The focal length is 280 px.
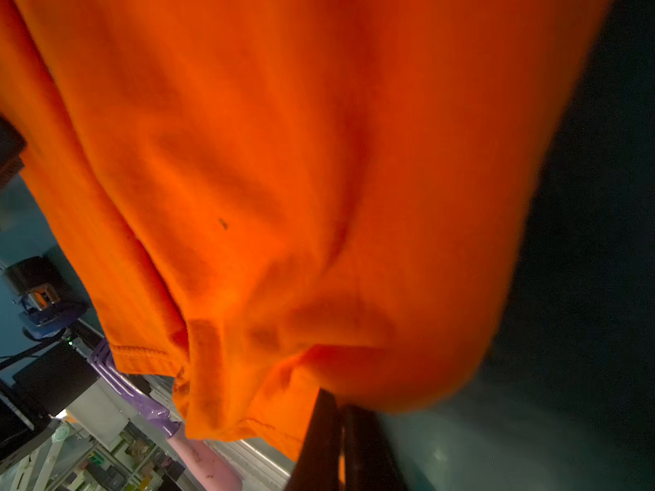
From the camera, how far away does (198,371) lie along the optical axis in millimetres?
135

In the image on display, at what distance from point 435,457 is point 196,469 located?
278 millimetres

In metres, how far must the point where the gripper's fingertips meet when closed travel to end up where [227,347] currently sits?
0.051

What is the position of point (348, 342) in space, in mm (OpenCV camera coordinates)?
(6, 26, 81)

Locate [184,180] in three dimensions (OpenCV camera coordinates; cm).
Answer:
(-3.9, -1.7, 7.6)

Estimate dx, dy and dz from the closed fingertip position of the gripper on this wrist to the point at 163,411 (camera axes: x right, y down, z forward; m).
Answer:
(-0.152, 0.096, 0.166)

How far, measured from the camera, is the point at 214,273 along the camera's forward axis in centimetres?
9.9

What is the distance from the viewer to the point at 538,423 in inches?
2.75

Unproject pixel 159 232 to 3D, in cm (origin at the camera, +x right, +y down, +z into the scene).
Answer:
(-5.9, -0.5, 9.8)

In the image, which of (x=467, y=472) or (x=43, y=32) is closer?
(x=43, y=32)

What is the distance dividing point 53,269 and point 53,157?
197 mm

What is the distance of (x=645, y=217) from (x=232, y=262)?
91mm

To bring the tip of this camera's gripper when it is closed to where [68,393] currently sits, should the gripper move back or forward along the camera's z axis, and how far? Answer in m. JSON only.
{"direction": "forward", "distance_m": 0.209}

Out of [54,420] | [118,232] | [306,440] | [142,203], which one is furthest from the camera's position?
[54,420]

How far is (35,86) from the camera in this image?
9.3cm

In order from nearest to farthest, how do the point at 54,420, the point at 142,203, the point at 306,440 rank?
1. the point at 306,440
2. the point at 142,203
3. the point at 54,420

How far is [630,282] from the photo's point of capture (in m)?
0.045

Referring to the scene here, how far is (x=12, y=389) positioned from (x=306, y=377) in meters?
0.375

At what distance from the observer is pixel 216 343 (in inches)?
5.02

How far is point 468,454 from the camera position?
0.090 metres

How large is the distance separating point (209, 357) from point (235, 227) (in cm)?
8.3

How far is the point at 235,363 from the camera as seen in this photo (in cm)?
11.9

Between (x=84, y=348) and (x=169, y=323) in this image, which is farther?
(x=84, y=348)

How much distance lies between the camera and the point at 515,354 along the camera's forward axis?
0.063 metres

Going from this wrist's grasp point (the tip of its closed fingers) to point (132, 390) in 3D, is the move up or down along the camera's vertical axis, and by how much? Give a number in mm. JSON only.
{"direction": "down", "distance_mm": 78}

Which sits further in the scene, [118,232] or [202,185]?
[118,232]

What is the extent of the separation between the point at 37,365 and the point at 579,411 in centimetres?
44.8
